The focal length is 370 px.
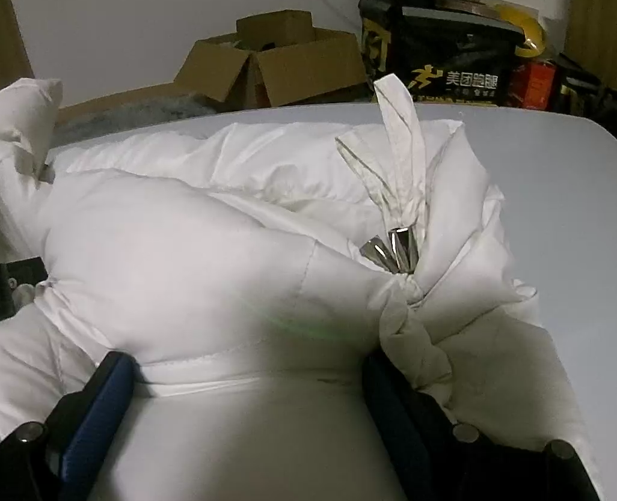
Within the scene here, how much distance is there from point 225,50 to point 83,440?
1.110 metres

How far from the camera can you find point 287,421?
0.095 meters

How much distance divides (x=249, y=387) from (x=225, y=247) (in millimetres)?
42

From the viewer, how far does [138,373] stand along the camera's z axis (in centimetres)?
10.3

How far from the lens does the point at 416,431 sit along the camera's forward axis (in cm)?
7.4

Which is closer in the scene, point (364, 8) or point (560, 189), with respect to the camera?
point (560, 189)

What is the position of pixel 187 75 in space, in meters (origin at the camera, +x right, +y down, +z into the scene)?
(-0.368, -0.575, 1.059)

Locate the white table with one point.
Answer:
(598, 202)

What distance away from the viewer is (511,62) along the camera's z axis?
1.108 m

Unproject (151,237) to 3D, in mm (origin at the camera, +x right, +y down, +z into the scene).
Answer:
(-50, -4, 111)

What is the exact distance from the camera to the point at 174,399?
3.87 inches

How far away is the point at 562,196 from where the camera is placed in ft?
0.936

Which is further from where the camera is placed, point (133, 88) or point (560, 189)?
point (133, 88)

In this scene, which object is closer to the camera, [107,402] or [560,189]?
[107,402]

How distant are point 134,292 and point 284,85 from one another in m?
0.985

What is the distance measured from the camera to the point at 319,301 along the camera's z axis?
104 millimetres

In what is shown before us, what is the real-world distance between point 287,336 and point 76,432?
0.207ft

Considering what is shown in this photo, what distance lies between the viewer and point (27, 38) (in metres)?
1.052
